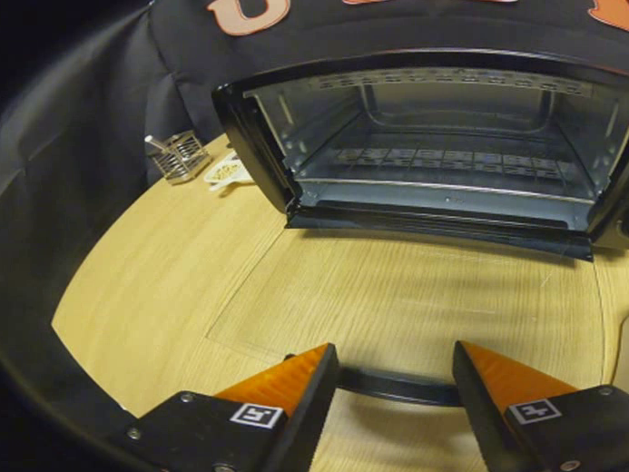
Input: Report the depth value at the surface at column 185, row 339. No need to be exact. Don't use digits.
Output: twenty-eight centimetres
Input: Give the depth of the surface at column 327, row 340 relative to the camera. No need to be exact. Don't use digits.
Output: twenty-two centimetres
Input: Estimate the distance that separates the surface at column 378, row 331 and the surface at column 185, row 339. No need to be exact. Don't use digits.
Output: twenty-one centimetres
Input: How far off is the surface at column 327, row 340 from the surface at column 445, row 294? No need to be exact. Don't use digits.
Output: ten centimetres
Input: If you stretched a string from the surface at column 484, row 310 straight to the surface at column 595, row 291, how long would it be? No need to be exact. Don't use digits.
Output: ten centimetres
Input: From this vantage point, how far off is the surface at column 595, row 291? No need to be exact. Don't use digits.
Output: sixteen centimetres
